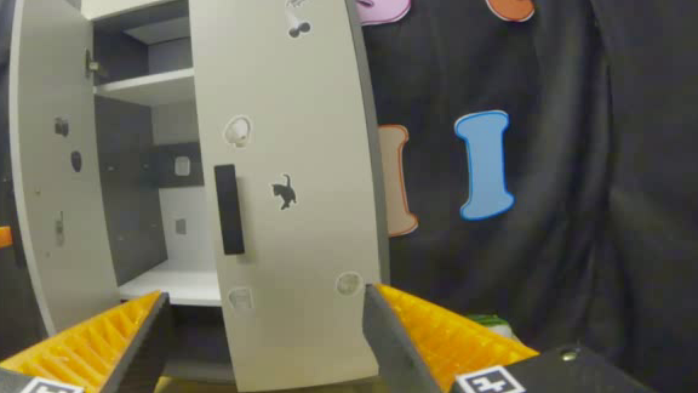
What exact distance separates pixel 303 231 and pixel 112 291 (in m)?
0.406

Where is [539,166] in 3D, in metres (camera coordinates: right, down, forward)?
(0.563, -0.072, 1.042)

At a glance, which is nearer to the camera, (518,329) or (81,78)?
(81,78)

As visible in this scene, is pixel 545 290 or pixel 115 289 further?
pixel 545 290

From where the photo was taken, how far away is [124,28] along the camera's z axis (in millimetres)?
666

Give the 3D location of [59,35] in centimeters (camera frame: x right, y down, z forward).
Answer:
(-48.1, -29.8, 46.7)

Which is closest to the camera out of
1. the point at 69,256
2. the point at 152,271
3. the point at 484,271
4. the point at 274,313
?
the point at 69,256

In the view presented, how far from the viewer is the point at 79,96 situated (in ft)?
1.805

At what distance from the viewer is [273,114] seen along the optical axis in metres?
0.597

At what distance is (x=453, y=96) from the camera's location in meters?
0.986

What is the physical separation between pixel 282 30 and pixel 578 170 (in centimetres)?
97.6

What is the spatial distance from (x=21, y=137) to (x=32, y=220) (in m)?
0.138

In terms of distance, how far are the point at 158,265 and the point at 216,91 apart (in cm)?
58.9

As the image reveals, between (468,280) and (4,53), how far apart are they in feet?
4.992

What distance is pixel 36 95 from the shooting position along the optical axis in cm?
42.3

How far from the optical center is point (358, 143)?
0.609 meters

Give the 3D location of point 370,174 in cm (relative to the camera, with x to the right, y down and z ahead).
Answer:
(3.4, -3.9, 61.7)

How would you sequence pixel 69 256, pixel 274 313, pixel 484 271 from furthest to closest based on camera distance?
pixel 484 271 → pixel 274 313 → pixel 69 256

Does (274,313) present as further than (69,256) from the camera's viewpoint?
Yes

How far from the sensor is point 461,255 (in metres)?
1.072

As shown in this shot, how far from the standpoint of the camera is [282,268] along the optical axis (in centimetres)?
63.5

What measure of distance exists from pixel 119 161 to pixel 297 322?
527mm

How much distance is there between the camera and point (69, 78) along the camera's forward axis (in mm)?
514
